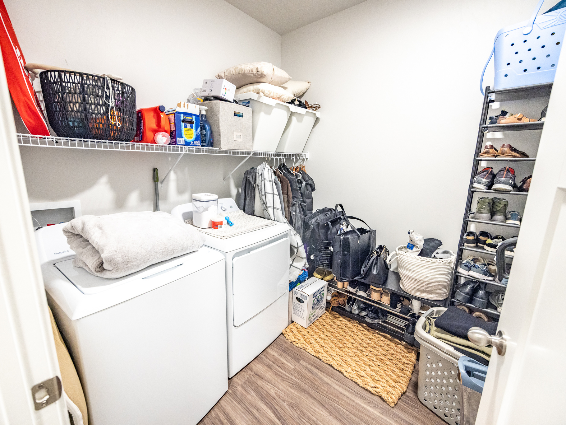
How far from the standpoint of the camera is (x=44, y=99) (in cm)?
103

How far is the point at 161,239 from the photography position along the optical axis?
1127 mm

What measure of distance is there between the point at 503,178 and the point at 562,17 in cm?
77

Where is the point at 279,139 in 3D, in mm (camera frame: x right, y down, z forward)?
(-35, -629, 2213)

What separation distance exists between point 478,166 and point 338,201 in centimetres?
109

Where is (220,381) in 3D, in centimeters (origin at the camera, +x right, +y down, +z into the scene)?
(-36, 95, 144)

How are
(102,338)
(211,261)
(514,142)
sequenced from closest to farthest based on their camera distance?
(102,338)
(211,261)
(514,142)

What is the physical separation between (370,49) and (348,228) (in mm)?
1526

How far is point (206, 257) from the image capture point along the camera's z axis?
4.24ft

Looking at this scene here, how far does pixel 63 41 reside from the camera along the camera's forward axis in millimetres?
1290

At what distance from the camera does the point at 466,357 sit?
122 cm

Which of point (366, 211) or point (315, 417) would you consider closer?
point (315, 417)

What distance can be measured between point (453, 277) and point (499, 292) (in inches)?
10.5

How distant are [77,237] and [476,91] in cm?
248

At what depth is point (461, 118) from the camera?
1850 mm

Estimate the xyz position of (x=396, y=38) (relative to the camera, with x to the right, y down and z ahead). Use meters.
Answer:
(0.87, -1.34, 2.02)

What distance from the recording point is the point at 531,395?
0.50m

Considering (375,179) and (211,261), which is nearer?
(211,261)

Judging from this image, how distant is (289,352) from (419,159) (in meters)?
1.76

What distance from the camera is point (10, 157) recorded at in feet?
1.14

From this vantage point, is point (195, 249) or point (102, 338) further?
point (195, 249)

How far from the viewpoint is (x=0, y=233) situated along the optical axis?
35 centimetres

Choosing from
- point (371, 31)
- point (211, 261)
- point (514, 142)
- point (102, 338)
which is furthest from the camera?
point (371, 31)
